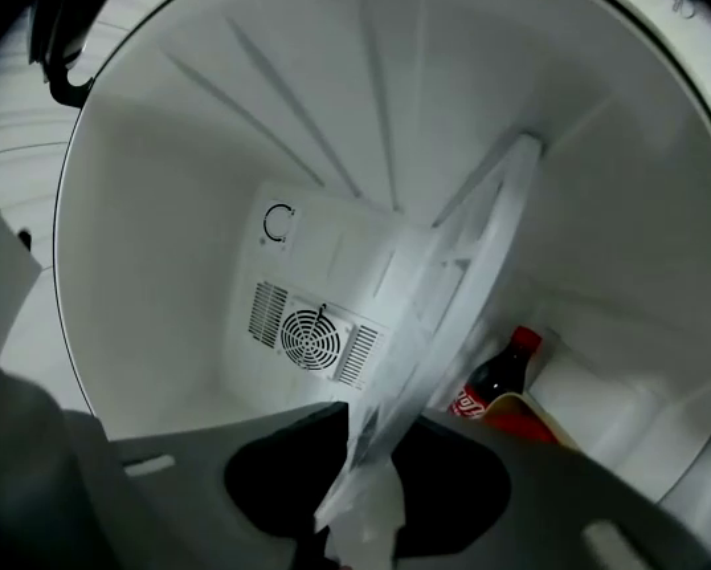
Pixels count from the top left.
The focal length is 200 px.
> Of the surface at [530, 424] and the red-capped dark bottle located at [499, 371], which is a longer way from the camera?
The red-capped dark bottle located at [499, 371] is more distant.
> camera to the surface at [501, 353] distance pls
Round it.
About 18 cm from the camera.
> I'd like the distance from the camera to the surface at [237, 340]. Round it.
It's roughly 28 cm from the lens.
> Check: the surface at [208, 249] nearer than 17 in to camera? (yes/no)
yes
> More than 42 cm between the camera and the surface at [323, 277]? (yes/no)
no
